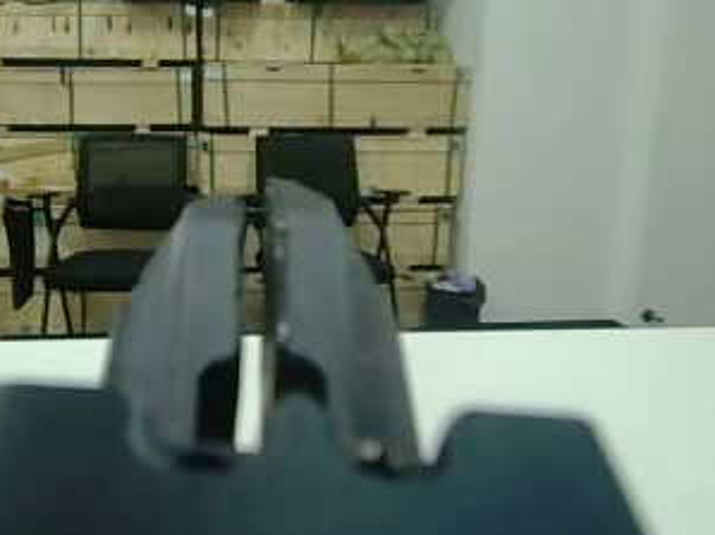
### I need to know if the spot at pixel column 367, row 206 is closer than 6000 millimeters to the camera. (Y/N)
Y

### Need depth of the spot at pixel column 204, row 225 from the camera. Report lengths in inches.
roughly 3.9 inches

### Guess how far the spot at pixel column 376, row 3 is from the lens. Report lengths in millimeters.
roughly 3075 millimeters

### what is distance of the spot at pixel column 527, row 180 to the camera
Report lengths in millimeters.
roughly 2955 millimeters

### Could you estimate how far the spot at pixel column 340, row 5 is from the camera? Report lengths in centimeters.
roughly 303.2 centimeters

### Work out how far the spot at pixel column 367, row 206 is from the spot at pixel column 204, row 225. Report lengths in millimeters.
roughly 2795 millimeters

